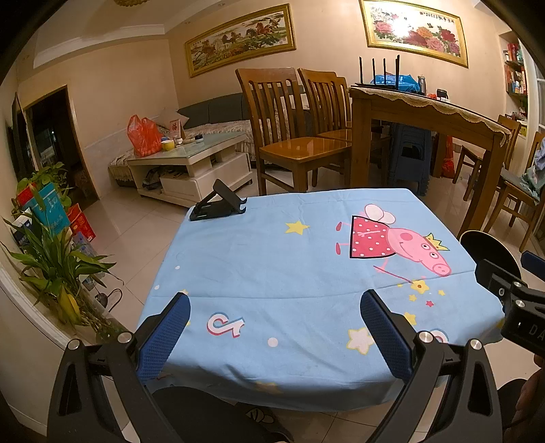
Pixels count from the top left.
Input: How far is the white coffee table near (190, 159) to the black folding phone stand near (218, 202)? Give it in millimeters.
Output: around 850 mm
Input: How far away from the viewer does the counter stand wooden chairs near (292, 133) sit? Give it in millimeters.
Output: around 1224 mm
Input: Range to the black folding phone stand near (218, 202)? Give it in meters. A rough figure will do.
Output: around 0.51 m
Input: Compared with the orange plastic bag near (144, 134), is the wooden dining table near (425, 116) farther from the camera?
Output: nope
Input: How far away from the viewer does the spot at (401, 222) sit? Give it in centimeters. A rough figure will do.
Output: around 39 cm
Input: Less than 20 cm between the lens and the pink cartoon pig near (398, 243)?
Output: nope
